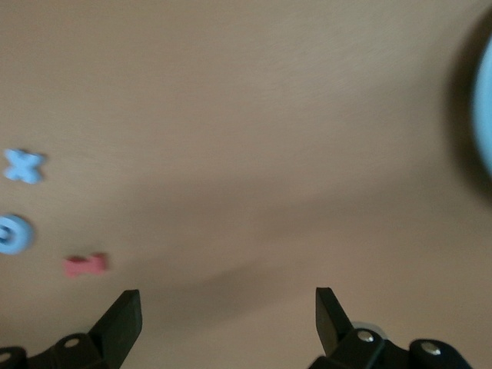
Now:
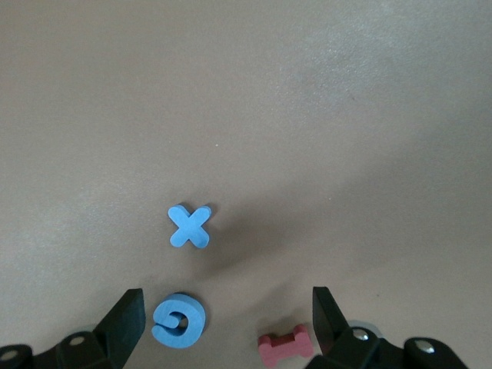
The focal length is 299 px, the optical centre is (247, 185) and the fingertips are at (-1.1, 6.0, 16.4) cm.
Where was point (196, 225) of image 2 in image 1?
[26, 166]
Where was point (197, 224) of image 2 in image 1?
[27, 166]
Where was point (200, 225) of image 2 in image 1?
[31, 167]
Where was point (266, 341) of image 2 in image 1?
[70, 259]
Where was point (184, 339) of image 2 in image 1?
[8, 247]
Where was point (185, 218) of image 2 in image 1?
[17, 159]
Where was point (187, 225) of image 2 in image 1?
[18, 165]
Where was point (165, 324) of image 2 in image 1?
out of view
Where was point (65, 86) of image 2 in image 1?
out of view
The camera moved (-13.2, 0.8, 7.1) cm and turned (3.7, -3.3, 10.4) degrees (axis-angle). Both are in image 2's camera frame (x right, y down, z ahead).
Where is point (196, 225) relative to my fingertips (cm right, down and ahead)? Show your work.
Same point in image 1: (26, 166)
Lens distortion: small
Without the rotation = (26, 166) rotated by (-3.7, 3.3, -10.4) degrees = (53, 223)
Shift in x = 53 - 196 = -143 px
Pixels from centre = 53 - 247 = -194 px
Depth = (focal length * move right - pixels from centre * move ahead) / shift = (299 * (-13.2) - (-194) * 7.1) / (-143) = (-3946.8 - (-1377.4)) / (-143) = -2569.4 / (-143) = 18.0 cm
Right of the camera = (x - centre x) * depth / focal length = (196 - 247) * 18.0 / 299 = -3.1 cm
Down from the camera = (y - centre y) * depth / focal length = (225 - 185) * 18.0 / 299 = 2.4 cm
From the fingertips = (right, down, depth) - fingertips = (-3.1, 2.4, 18.0) - (-1.1, 6.0, 16.4) = (-2.0, -3.6, 1.6) cm
Between the fingers? no
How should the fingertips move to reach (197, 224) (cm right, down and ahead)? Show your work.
Same point in image 1: (27, 166)
Lens distortion: small
Without the rotation = (27, 166) rotated by (-3.7, 3.3, -10.4) degrees = (54, 223)
Shift in x = 54 - 197 = -143 px
Pixels from centre = 54 - 247 = -193 px
Depth = (focal length * move right - pixels from centre * move ahead) / shift = (299 * (-13.2) - (-193) * 7.1) / (-143) = (-3946.8 - (-1370.3)) / (-143) = -2576.5 / (-143) = 18.0 cm
Right of the camera = (x - centre x) * depth / focal length = (197 - 247) * 18.0 / 299 = -3.0 cm
Down from the camera = (y - centre y) * depth / focal length = (224 - 185) * 18.0 / 299 = 2.3 cm
From the fingertips = (right, down, depth) - fingertips = (-3.0, 2.3, 18.0) - (-1.1, 6.0, 16.4) = (-1.9, -3.7, 1.6) cm
Between the fingers? no
